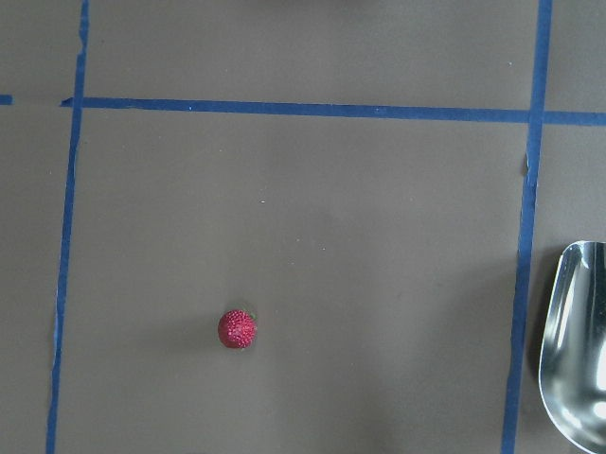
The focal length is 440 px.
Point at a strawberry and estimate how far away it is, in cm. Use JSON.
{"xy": [237, 330], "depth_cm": 35.3}
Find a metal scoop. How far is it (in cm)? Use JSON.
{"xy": [573, 350], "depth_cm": 32.5}
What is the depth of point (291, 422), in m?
0.371
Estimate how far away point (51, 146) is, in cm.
41.3
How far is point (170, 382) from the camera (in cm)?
39.0
